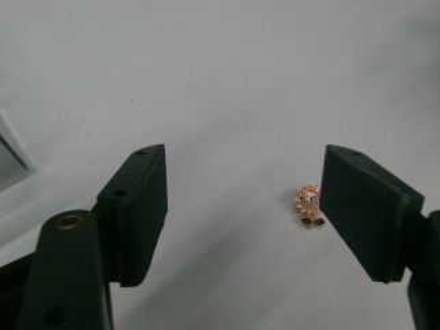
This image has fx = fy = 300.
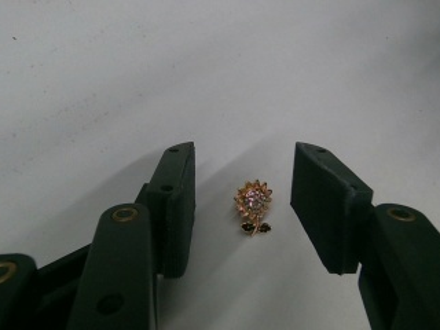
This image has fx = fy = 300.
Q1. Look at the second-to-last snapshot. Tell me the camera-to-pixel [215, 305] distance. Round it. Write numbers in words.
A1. Twelve centimetres.

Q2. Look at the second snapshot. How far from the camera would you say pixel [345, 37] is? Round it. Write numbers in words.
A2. Seventeen centimetres.

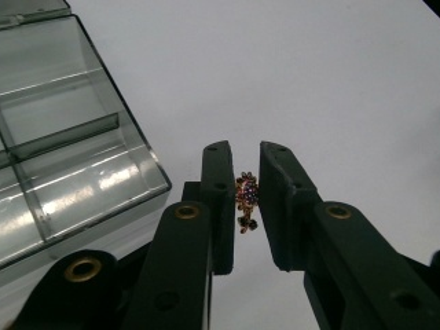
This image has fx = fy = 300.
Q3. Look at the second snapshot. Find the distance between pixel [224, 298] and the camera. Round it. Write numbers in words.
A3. Ten centimetres.

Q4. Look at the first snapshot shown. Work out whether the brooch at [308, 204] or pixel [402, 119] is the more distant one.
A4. Pixel [402, 119].

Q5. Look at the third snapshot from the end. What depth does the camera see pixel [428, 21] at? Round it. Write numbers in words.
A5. Twenty-five centimetres.

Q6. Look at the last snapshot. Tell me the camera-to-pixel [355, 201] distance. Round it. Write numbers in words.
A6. Twenty-two centimetres.

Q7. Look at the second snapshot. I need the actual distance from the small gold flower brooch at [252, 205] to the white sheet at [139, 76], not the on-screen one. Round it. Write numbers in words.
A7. Seven centimetres.

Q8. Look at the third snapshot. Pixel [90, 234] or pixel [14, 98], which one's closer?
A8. Pixel [90, 234].

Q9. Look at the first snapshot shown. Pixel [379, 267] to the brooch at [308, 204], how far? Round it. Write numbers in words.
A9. Seven centimetres.

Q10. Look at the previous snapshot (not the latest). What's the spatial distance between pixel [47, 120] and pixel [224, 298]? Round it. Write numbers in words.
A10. Nine centimetres.

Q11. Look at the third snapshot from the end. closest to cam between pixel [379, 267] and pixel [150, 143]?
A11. Pixel [379, 267].

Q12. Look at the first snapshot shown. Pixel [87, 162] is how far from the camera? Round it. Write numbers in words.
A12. Fifteen centimetres.

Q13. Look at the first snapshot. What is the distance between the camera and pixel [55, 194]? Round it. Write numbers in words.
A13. Fourteen centimetres.

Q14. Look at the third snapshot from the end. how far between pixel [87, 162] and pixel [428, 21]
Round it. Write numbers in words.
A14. Twenty-nine centimetres.

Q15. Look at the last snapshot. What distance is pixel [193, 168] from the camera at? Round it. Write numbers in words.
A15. Twenty centimetres.

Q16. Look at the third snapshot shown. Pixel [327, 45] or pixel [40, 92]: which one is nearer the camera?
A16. Pixel [40, 92].

